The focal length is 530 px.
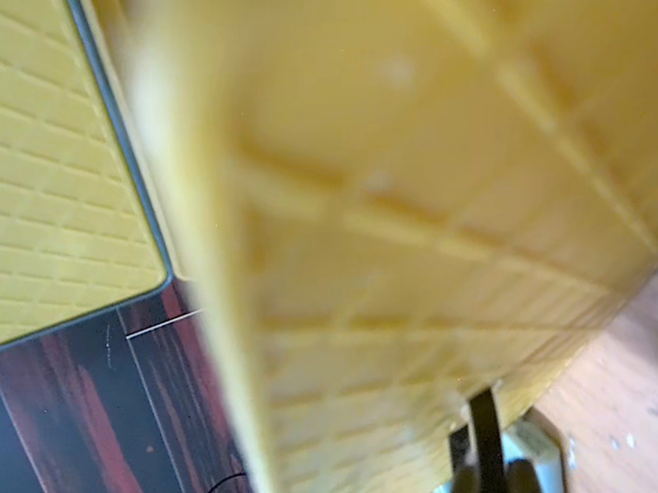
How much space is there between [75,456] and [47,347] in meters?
0.128

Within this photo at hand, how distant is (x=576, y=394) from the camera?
0.122 meters

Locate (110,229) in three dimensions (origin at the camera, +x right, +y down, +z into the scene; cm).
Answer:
(-6.1, -0.6, 18.2)

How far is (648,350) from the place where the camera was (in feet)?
0.308

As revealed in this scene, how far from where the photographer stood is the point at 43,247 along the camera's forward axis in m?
0.178

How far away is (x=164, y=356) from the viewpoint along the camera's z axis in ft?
2.316

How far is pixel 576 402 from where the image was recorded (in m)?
0.123

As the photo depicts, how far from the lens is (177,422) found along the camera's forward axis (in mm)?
736

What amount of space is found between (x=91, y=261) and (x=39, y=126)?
0.167ft

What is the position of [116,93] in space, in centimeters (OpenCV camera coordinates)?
(-5.0, -3.6, 14.9)

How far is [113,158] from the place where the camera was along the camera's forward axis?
0.535 ft

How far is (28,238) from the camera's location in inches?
6.81

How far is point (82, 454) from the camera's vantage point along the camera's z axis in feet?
2.334

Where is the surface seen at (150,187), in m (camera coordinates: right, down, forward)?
(-0.050, -0.017, 0.176)
